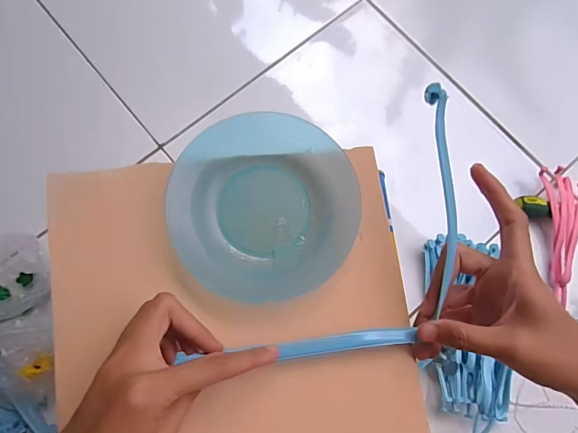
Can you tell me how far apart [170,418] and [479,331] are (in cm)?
18.4

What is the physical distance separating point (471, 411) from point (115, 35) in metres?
0.83

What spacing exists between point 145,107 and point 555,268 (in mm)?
754

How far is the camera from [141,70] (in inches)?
30.47

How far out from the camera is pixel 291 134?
0.922 ft

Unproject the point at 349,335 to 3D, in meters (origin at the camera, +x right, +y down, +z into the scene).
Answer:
(0.041, 0.082, 0.271)

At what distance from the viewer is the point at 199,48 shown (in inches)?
32.19

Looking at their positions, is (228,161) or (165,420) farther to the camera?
(228,161)

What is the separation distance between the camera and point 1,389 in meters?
0.45

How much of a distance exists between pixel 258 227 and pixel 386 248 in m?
0.09

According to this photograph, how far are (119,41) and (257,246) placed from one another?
64.5 cm

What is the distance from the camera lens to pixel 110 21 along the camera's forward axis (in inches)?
28.35

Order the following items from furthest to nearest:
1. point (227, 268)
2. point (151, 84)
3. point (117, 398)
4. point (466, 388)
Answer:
point (151, 84) → point (466, 388) → point (227, 268) → point (117, 398)

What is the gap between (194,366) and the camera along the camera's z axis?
0.703 feet

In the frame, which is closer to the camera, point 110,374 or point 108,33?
point 110,374

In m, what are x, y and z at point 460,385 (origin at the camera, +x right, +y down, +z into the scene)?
(0.204, 0.201, 0.468)

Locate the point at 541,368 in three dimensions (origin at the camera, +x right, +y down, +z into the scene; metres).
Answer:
(0.144, 0.087, 0.224)

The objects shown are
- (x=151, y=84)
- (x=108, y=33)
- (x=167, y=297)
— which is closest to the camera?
(x=167, y=297)

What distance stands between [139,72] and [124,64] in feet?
0.10

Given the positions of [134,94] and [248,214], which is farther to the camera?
[134,94]

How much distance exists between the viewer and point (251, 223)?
283 mm

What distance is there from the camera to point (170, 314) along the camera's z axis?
9.10 inches

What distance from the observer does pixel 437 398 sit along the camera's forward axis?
47.9cm
